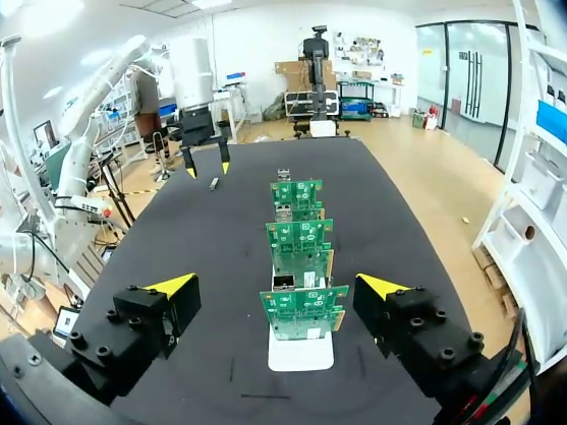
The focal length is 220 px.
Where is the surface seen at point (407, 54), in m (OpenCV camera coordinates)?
(2.466, -3.102, 2.846)

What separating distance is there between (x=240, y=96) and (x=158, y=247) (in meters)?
3.436

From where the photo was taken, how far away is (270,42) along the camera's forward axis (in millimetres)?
2825

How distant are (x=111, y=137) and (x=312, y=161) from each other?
3.460 metres

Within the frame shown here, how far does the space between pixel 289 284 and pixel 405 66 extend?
4.777 m

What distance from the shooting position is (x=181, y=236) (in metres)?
0.427

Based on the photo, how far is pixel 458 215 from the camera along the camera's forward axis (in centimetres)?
134.8

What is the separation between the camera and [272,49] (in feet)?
9.556

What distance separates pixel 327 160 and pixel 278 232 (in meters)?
0.478

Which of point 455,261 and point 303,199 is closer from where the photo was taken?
point 303,199

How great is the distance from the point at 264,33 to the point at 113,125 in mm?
3049

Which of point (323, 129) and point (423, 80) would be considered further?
point (423, 80)

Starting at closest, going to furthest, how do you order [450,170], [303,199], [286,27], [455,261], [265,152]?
1. [303,199]
2. [265,152]
3. [455,261]
4. [450,170]
5. [286,27]

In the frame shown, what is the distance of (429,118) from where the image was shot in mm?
2906

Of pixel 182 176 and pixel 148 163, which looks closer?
pixel 182 176

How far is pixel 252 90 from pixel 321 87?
1.845 metres

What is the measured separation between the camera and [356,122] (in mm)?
3351

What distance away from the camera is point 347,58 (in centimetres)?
307.0

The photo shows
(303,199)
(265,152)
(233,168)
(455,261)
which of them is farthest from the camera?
(455,261)

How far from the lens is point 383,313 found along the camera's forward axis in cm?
7.6

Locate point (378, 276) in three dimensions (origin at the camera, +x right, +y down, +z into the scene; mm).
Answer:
(149, 102, 306)

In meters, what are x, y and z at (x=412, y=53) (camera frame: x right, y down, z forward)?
(2.589, -3.146, 2.807)

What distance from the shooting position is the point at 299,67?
2.736 metres
